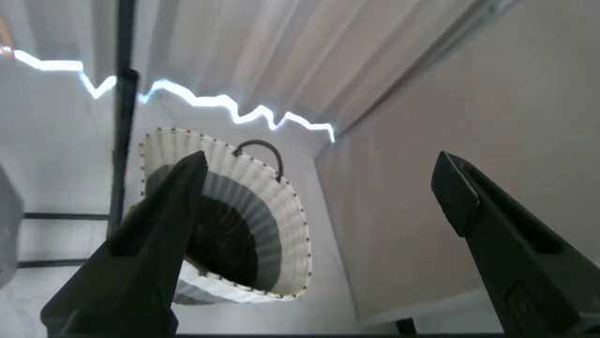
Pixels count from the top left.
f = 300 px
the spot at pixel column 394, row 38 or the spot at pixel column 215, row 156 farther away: spot at pixel column 394, row 38
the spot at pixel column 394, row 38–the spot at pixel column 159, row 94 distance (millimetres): 1029
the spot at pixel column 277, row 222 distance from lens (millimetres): 919
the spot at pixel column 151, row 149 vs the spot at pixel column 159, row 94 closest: spot at pixel column 151, row 149
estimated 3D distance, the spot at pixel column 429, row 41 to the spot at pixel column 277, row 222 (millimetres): 937
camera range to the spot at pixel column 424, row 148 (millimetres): 1135
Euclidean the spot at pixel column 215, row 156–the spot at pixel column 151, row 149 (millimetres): 173
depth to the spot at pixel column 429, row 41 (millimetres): 1209
